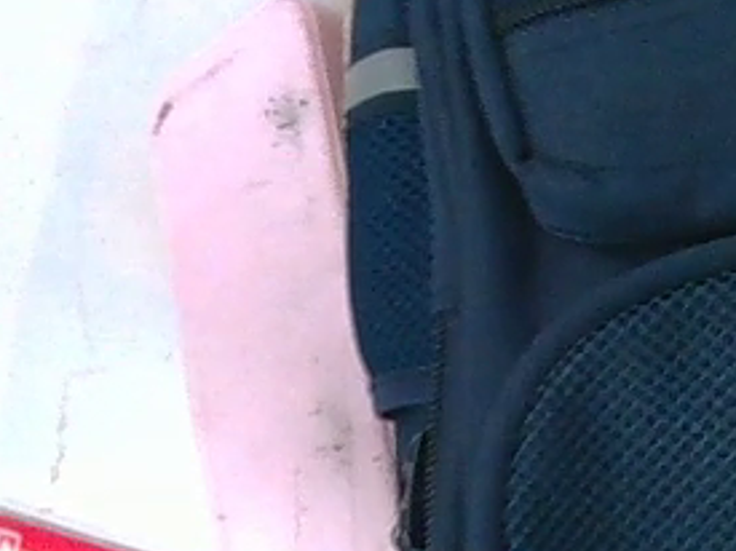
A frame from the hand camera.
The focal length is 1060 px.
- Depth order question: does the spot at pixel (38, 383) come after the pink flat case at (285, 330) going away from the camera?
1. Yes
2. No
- 1
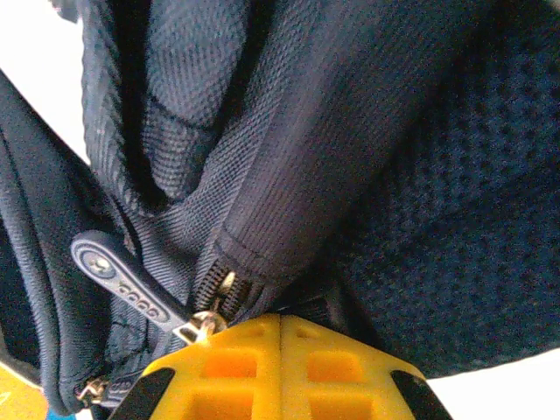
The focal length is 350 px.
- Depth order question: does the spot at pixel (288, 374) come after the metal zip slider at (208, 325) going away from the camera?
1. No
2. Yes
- 1
